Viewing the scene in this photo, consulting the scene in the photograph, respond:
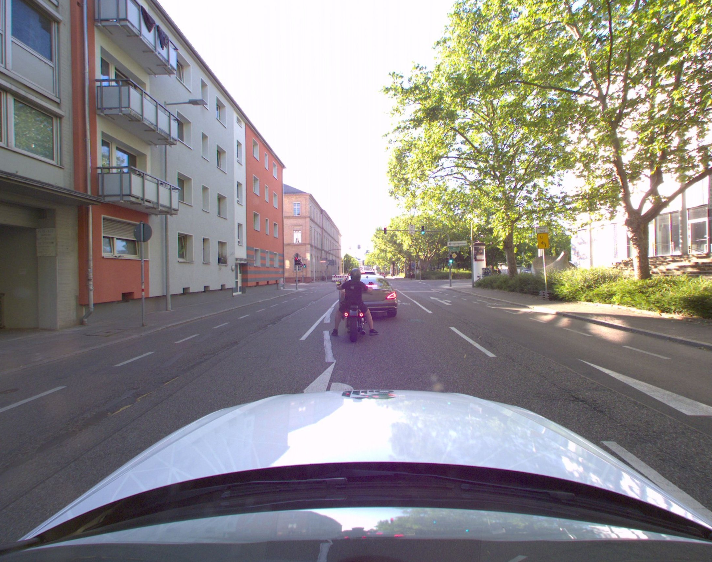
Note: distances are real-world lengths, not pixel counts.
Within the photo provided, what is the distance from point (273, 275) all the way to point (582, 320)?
2360 centimetres

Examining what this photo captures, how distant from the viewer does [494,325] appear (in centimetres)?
871

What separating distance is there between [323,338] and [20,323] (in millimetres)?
8994

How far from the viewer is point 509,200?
17170mm

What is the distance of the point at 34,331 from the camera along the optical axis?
28.8ft

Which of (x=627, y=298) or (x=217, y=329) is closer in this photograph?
(x=217, y=329)

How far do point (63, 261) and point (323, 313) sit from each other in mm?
7918

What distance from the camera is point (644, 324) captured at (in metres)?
8.18

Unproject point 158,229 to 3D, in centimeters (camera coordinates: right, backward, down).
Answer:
(-804, -1302, -209)

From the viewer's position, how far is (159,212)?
39.4 ft

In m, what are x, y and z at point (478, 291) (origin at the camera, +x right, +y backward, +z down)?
(8.55, -21.88, 0.69)

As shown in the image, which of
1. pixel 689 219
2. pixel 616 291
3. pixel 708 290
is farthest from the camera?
pixel 689 219

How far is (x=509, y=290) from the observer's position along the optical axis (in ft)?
64.8

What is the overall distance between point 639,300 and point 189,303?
1803cm

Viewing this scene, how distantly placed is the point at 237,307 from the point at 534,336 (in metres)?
12.5

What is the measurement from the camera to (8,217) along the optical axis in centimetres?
834

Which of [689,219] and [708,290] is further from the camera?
[689,219]

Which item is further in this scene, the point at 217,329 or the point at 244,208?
the point at 244,208

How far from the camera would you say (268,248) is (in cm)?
2697

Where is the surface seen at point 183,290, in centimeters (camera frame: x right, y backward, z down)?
(-809, -1502, 43)

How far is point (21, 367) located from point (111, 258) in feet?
18.0

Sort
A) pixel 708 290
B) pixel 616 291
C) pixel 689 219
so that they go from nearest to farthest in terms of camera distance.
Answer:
pixel 708 290 → pixel 616 291 → pixel 689 219

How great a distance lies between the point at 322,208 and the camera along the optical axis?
194ft
